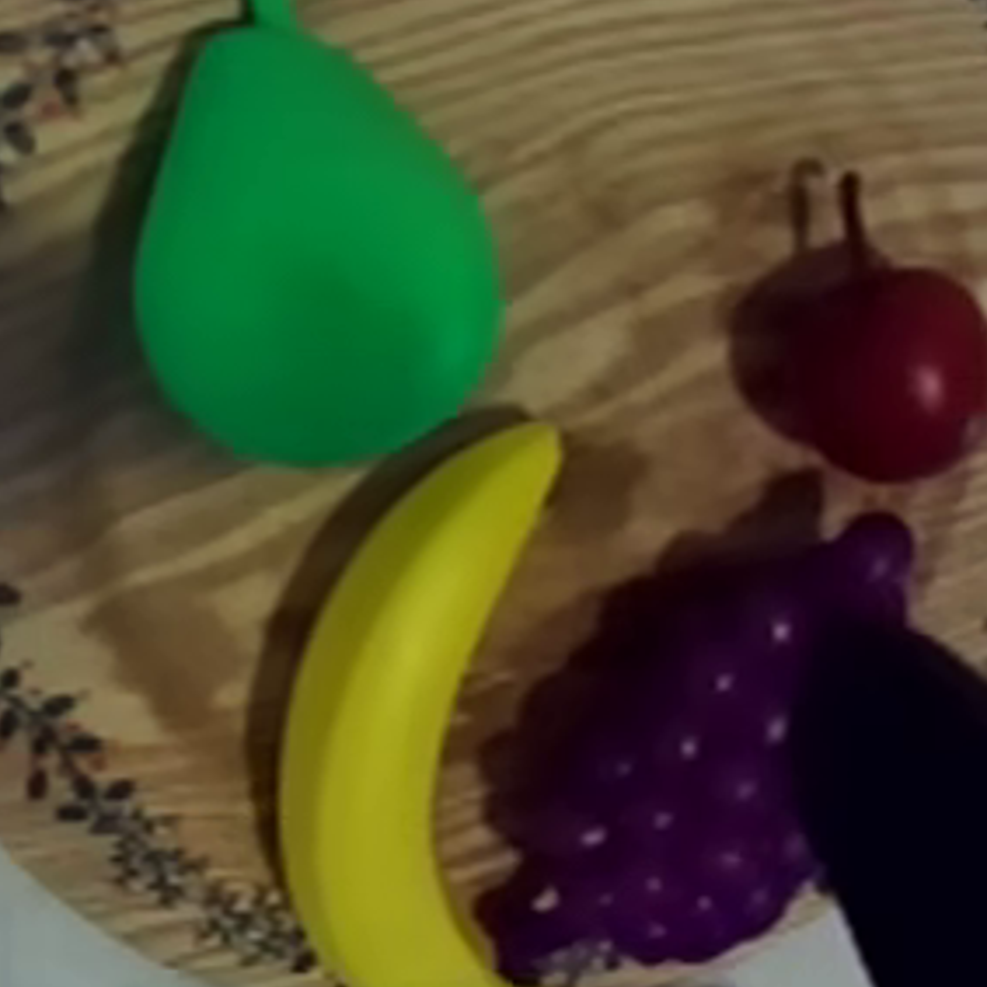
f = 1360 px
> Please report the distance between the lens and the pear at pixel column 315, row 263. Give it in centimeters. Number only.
24.1
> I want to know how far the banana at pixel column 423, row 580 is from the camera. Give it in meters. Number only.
0.284
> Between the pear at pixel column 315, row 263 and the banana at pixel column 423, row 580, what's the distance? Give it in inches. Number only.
3.1
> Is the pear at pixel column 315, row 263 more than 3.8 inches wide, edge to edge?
no
